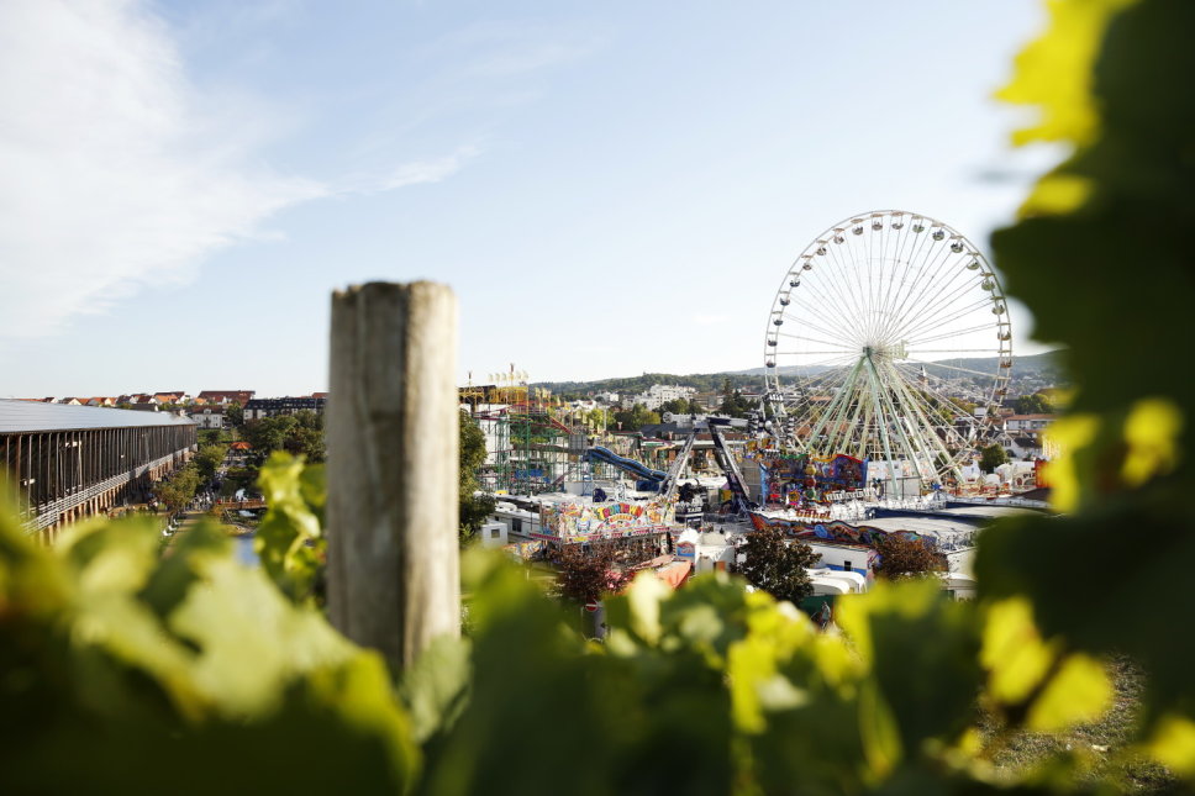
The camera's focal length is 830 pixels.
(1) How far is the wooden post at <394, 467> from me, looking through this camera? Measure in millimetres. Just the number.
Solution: 691
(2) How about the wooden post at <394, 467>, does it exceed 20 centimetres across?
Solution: nope
